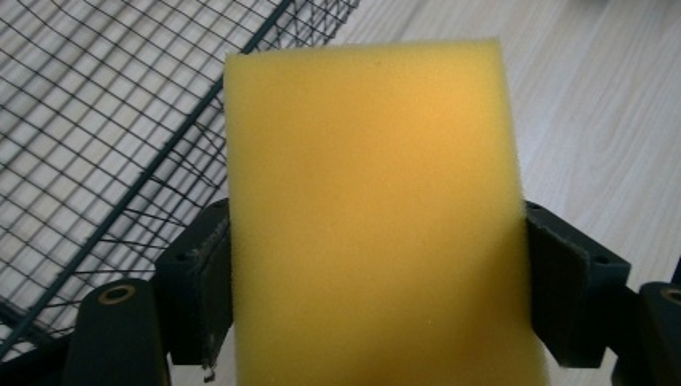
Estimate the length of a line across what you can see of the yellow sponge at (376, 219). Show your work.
Physical size ≈ 6.2 cm
Edges: (231, 226), (522, 212)
Size in pixels = √((522 − 231)² + (226 − 212)²) = 291 px
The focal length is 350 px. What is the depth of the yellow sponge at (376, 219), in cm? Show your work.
Distance from the camera = focal length × physical size ÷ size in pixels = 350 × 6.2 ÷ 291 = 7.5 cm
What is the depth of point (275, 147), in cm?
7.2
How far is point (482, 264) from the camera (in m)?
0.073
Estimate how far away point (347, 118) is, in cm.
7.3
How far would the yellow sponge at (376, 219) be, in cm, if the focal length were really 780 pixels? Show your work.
Distance from the camera = focal length × physical size ÷ size in pixels = 780 × 6.2 ÷ 291 = 16.6 cm
